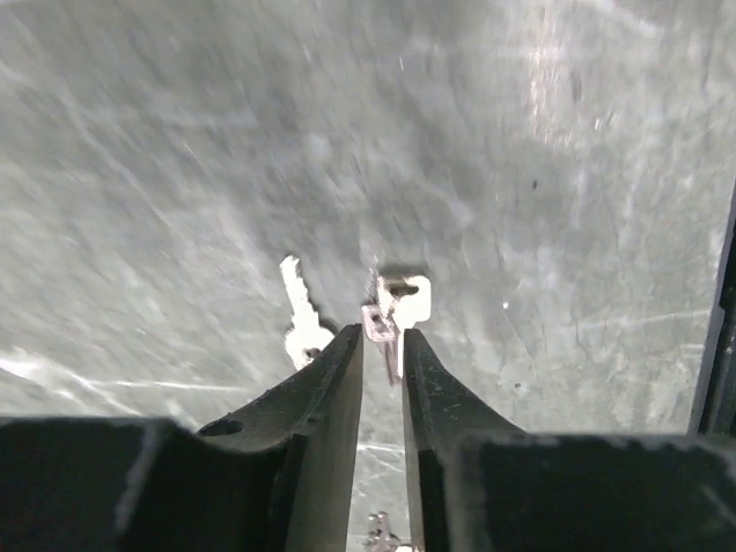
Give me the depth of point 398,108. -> about 5.8 in
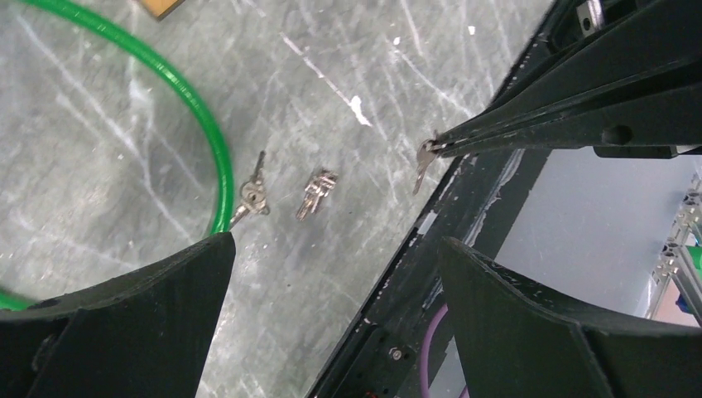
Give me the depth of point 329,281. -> about 13.3 in
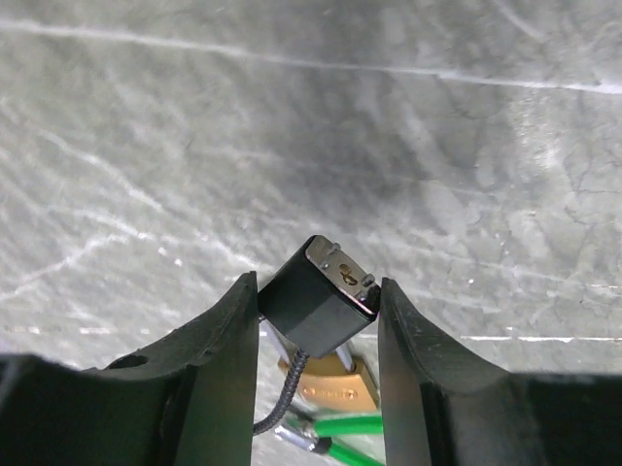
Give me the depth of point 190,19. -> about 5.3 in
